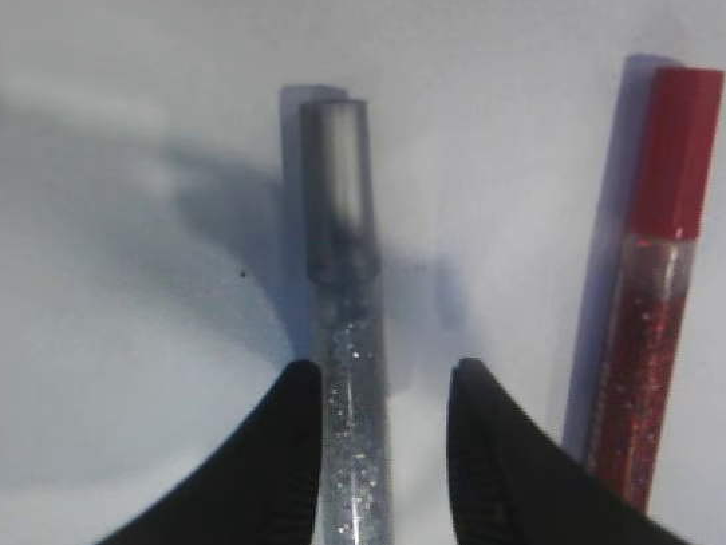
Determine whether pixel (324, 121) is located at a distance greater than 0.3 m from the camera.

No.

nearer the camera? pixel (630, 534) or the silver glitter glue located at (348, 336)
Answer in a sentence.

It looks like pixel (630, 534) is nearer.

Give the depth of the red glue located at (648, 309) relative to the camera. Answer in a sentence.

The depth is 0.13 m.

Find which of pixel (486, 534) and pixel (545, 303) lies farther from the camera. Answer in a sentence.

I'd go with pixel (545, 303).

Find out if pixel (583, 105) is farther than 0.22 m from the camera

No.

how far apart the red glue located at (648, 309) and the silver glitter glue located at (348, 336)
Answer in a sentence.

They're about 0.06 m apart.

